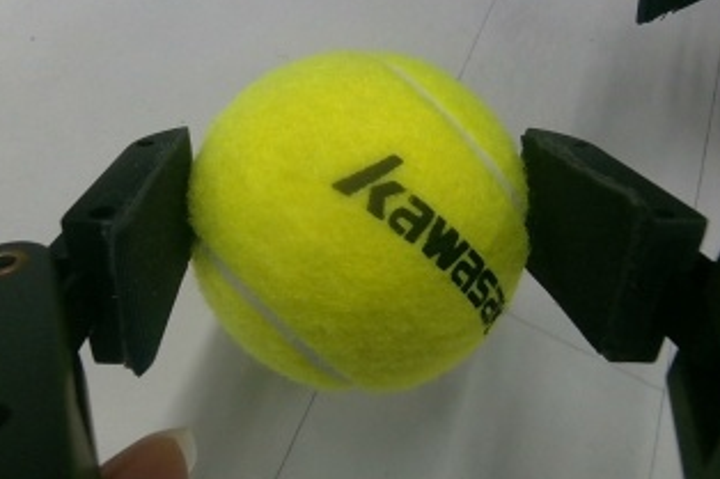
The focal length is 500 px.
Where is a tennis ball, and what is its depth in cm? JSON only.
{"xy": [358, 186], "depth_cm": 6.6}
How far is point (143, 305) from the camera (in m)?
0.077
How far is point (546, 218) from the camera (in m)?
0.090
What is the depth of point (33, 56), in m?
0.168
